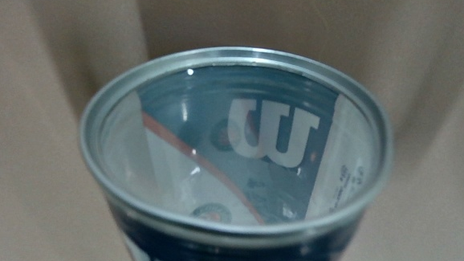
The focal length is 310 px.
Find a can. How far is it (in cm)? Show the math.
Location: (238, 160)
Endpoints: (129, 250), (390, 131)
Size in the image = √((390 − 129)² + (250 − 131)²) = 287 px
Physical size ≈ 11.1 cm
Distance from the camera = focal length × physical size ÷ size in the image = 310 × 11.1 ÷ 287 = 12.0 cm
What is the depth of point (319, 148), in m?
0.124
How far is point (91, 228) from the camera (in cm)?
17.3
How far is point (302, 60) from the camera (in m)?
0.105
